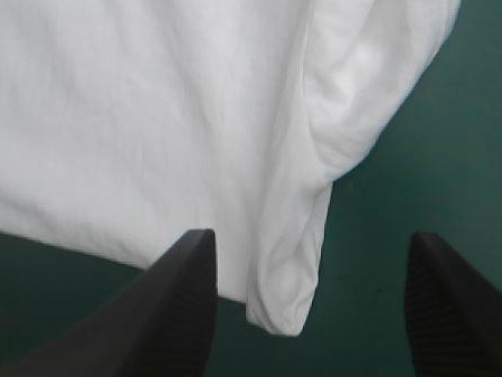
Q: Tell the distance of the fingers tips to the T-shirt near (296,264). Reply in plain English.
A: Roughly 14.1 cm.
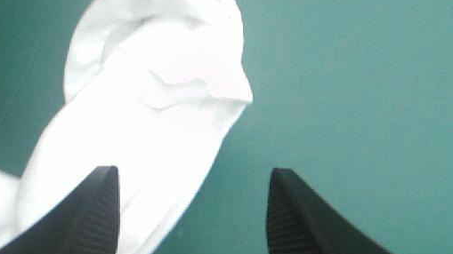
Q: Tell the distance of the fingers tips to the T-shirt near (163,68). Reply in plain English.
A: Roughly 10.3 cm.
